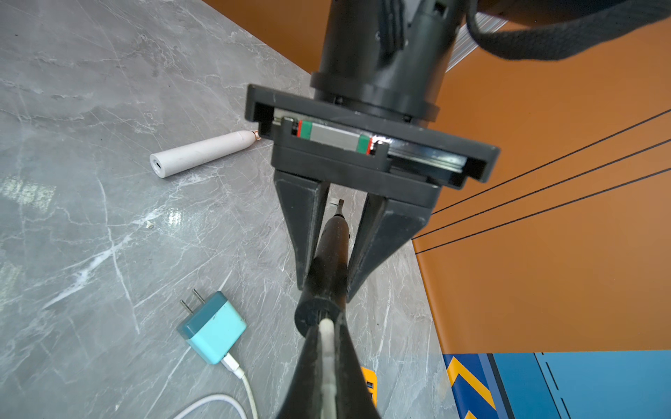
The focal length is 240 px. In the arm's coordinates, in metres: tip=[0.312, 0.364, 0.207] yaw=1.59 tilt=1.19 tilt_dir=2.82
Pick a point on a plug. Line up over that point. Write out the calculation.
Plug: pixel (213, 328)
Where the gripper would land: (201, 358)
Error right in the image ≈ 0.001 m
Error up in the image ≈ 0.021 m
Image right, in the arm's axes = (cos(yaw), sin(yaw)) = (cos(1.59), sin(1.59)) = (-0.019, 1.000)
Image up, in the arm's axes = (-sin(yaw), cos(yaw)) = (-1.000, -0.019)
Move = error right × image right + error up × image up = 0.001 × (-0.019, 1.000) + 0.021 × (-1.000, -0.019) = (-0.021, 0.001) m
New position = tip + move = (0.312, 0.364) + (-0.021, 0.001) = (0.291, 0.365) m
Length of the move = √((-0.021)² + 0.001²) = 0.021 m
Lined up before moving (within 0.02 m)? 0.021 ≥ 0.02, so no
